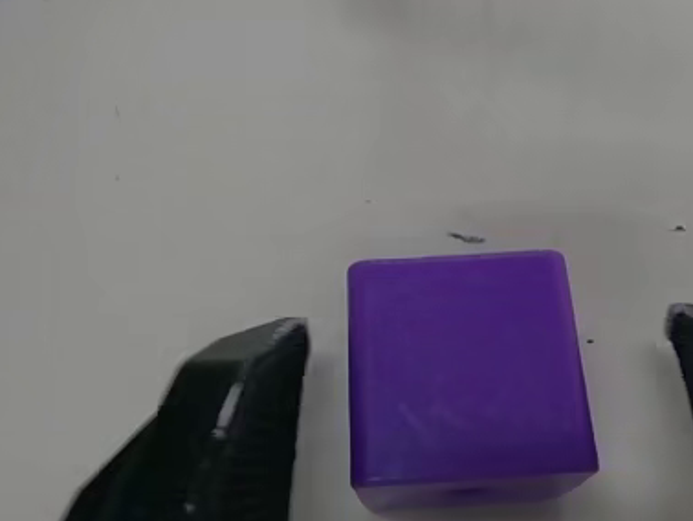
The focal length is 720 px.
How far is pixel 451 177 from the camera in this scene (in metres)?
0.127

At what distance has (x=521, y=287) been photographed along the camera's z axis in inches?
3.55

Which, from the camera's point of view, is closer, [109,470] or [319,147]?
[109,470]

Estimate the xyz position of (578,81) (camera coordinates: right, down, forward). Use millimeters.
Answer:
(44, -34, 133)

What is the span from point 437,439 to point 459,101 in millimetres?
73

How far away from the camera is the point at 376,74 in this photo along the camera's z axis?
0.139 metres

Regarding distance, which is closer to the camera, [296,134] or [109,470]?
[109,470]

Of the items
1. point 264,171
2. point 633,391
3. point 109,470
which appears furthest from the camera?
point 264,171

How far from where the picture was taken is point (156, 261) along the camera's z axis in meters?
0.125

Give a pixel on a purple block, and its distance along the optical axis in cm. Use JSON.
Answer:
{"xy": [468, 371], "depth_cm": 8.6}

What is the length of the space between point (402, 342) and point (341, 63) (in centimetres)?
7.2

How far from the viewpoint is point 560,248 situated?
0.118m

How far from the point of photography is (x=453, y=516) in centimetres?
10.0

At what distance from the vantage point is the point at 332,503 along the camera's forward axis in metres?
0.102

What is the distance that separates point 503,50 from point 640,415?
0.075m

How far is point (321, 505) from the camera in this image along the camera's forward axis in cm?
10.2

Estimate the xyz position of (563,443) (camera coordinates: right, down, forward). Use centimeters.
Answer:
(2.5, 2.1, 8.1)

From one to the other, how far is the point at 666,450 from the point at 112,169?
10.5 cm
